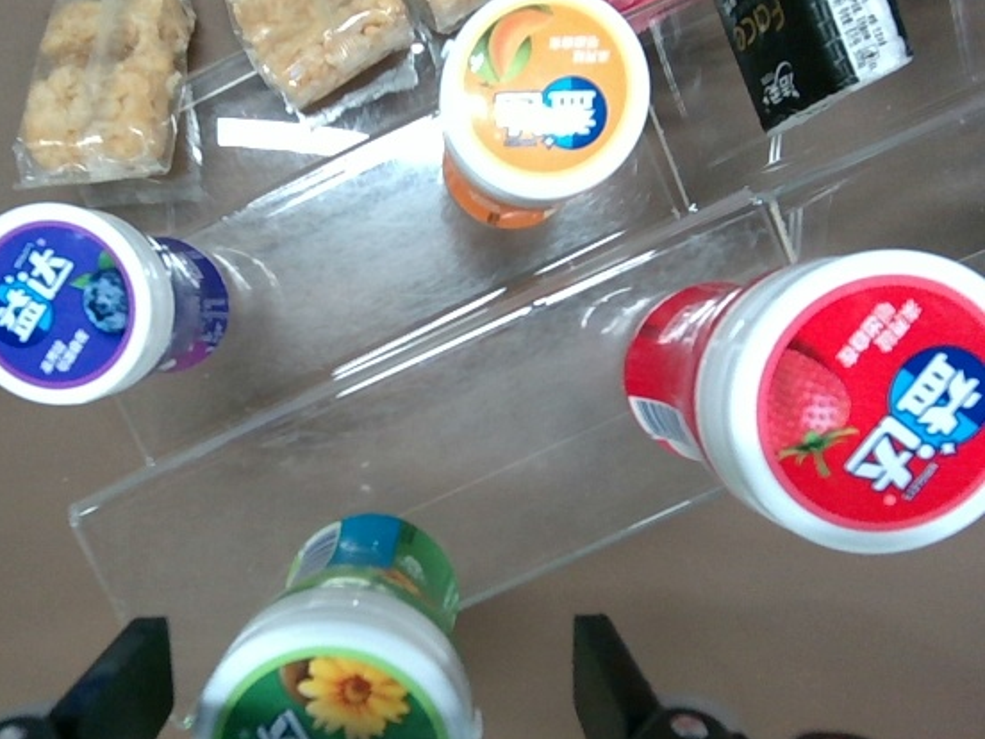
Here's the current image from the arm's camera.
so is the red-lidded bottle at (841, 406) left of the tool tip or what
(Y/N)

N

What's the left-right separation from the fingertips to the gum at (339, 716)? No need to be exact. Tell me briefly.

For the gum at (339, 716): 5 mm to the left.

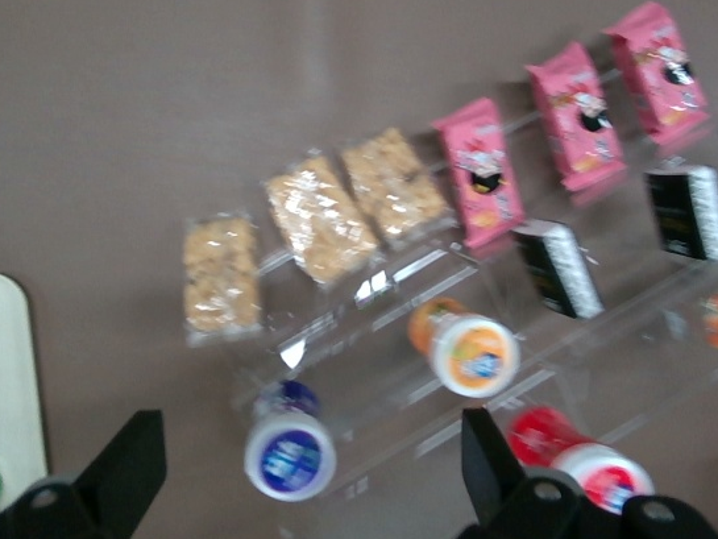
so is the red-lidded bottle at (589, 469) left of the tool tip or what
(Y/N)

N

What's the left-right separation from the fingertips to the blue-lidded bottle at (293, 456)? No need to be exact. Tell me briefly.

For the blue-lidded bottle at (293, 456): 28 mm to the left.

